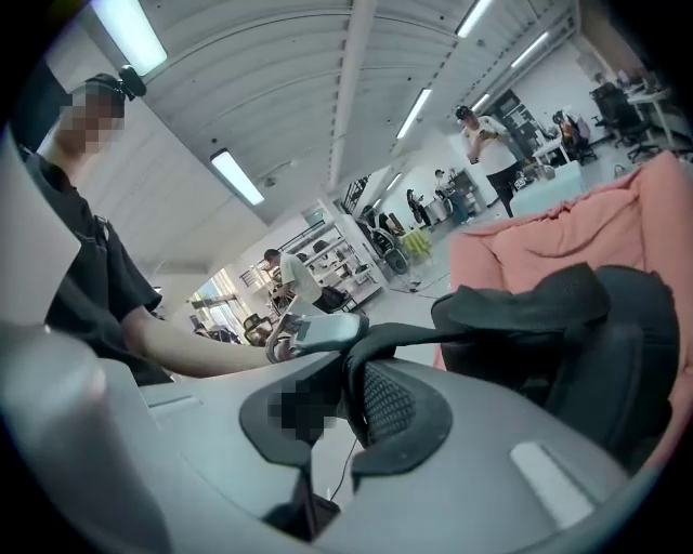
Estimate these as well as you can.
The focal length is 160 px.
<question>How far off is point (217, 258) from whoever took this picture in meters? Round it. Use a full sentence.</question>
<answer>The distance between the lens and point (217, 258) is 3.4 meters.</answer>
<question>So how far away from us is point (362, 170) in this picture in meters? Round it. Use a full sentence.</question>
<answer>The estimated depth of point (362, 170) from the camera is 4.0 meters.</answer>
<question>Looking at this photo, would you say point (382, 158) is nearer to the camera than point (348, 299)? Write 1 for yes and 0 for no.</question>
<answer>0</answer>
<question>Under 0.8 meters from the camera, point (419, 314)? Write 1 for yes and 0 for no.</question>
<answer>0</answer>
<question>Roughly how far is point (362, 170) from point (382, 158) in the actual scene in meters? Round it. Use a full sentence.</question>
<answer>A string stretched from point (362, 170) to point (382, 158) would measure 0.8 meters.</answer>
<question>Point (374, 310) — depth in meters? Round it. Use a full sentence.</question>
<answer>In camera coordinates, point (374, 310) has a depth of 3.0 meters.</answer>
<question>Compute the depth of point (310, 139) in camera coordinates. Measure in meters. Round it. Use a full sentence.</question>
<answer>Along the camera's viewing axis, point (310, 139) is 2.2 meters out.</answer>
